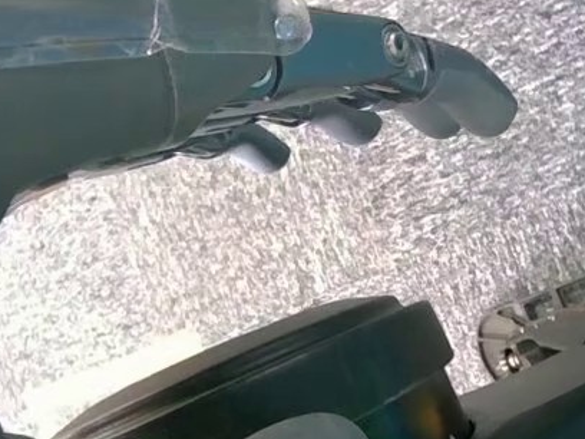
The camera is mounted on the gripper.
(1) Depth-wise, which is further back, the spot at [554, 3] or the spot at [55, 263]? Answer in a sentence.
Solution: The spot at [55, 263] sits farther back.
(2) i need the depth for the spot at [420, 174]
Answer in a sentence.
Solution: I'd say 60.3 cm.
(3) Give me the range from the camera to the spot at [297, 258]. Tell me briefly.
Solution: Looks like 70.6 cm.
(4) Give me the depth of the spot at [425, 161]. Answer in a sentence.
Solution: I'd say 59.9 cm.
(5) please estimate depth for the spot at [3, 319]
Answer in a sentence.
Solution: The camera is 112.3 cm from the spot at [3, 319].
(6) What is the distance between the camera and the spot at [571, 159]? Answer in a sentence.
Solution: I'd estimate 51.0 cm.
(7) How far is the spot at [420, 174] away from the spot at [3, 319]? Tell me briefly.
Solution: About 83.9 cm, straight-line.
